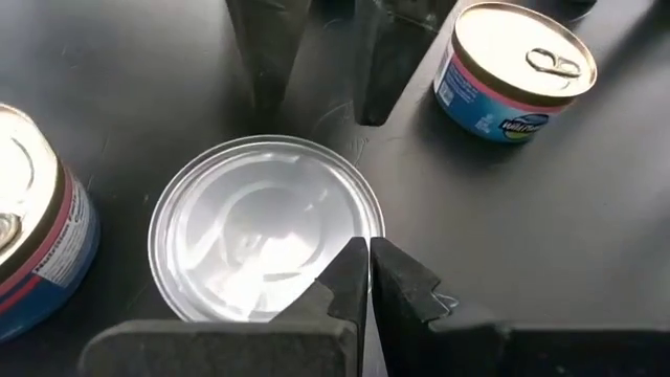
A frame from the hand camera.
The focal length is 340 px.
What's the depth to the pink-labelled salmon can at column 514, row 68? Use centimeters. 18.4 cm
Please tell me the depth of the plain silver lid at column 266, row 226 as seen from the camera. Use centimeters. 14.9 cm
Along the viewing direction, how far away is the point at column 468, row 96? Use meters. 0.192 m
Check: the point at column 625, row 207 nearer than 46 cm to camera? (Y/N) Y
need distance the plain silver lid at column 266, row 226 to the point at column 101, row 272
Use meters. 0.068 m
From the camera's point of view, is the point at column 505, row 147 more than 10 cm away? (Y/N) Y
